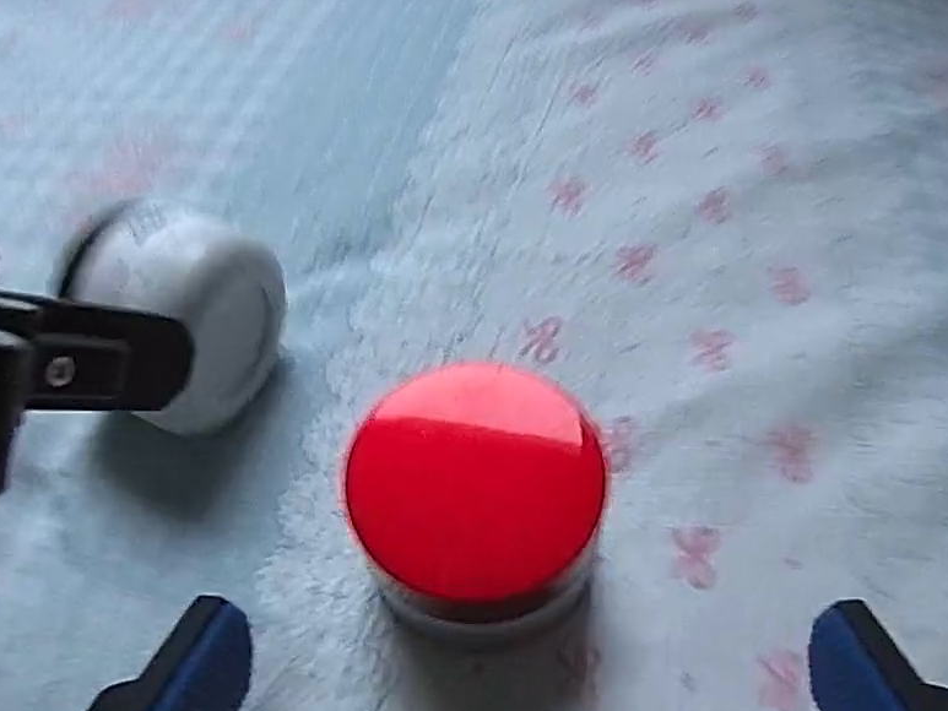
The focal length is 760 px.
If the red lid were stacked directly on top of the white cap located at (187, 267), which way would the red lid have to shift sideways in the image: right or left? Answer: left
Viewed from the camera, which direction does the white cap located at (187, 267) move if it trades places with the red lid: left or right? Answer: right
